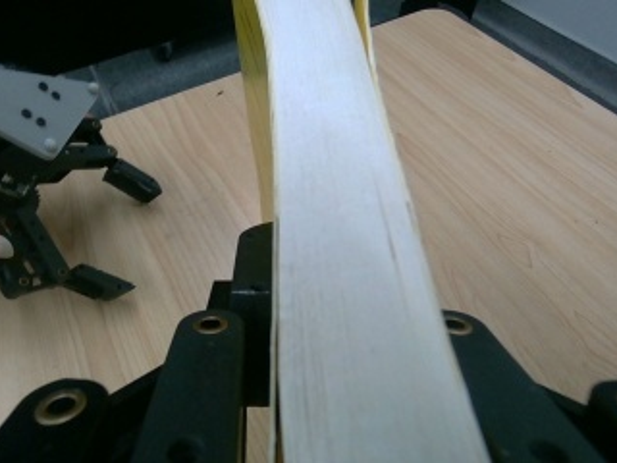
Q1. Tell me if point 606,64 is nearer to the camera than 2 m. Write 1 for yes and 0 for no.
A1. 1

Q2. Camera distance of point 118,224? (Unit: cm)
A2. 31.8 cm

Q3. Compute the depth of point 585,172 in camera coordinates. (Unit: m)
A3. 0.356 m

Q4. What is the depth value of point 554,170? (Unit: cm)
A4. 35.6 cm

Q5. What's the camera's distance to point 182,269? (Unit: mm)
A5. 296 mm

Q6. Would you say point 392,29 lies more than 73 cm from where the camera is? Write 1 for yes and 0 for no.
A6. 0

